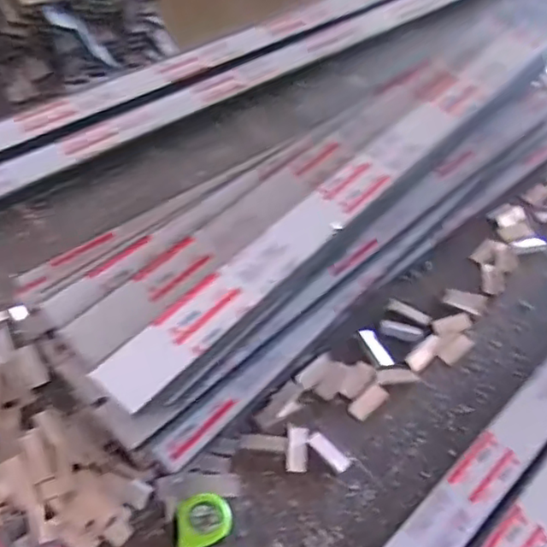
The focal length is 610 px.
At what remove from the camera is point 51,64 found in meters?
1.992

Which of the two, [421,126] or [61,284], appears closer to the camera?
[61,284]

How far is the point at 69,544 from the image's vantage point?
2.493 feet

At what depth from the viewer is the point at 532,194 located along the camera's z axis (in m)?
1.220

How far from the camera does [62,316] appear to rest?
80.8cm

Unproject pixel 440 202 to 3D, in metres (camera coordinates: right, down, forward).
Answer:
(0.296, -0.127, 1.085)

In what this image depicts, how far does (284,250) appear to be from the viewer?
803 millimetres

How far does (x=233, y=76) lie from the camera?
1356mm

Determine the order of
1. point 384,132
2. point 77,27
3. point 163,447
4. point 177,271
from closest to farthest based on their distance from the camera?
point 163,447 → point 177,271 → point 384,132 → point 77,27

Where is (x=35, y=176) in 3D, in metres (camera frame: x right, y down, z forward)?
(-0.424, -0.173, 1.107)

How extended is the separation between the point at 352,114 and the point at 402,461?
0.630 metres

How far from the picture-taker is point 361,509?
0.832m

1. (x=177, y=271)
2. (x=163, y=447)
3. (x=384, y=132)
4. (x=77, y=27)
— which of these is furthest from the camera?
(x=77, y=27)

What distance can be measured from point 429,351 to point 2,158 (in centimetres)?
84.9

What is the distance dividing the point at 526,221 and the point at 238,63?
27.83 inches

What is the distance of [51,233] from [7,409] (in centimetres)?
33.0

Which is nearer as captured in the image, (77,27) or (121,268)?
(121,268)

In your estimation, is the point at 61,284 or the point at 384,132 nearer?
the point at 61,284

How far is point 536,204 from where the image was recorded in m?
1.213

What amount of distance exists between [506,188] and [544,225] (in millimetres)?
105

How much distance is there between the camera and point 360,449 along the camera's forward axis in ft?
2.916

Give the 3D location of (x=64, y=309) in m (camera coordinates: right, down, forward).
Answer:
(-0.273, 0.048, 0.809)

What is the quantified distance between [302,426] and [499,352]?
360mm
